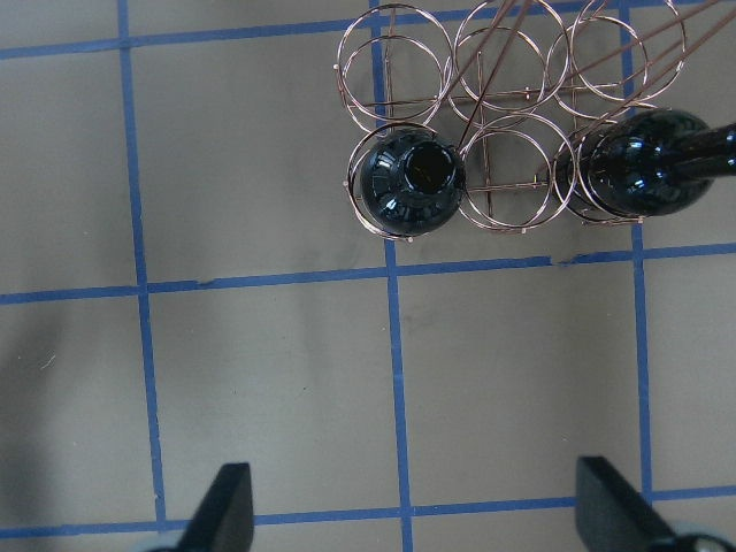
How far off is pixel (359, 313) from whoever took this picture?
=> Approx. 522 mm.
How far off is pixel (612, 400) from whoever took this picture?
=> Approx. 521 mm.
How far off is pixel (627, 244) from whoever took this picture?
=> Approx. 515 mm.
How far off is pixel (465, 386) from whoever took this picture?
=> Approx. 523 mm.
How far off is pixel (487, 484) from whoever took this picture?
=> Approx. 527 mm.
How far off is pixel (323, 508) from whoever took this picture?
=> Approx. 531 mm.
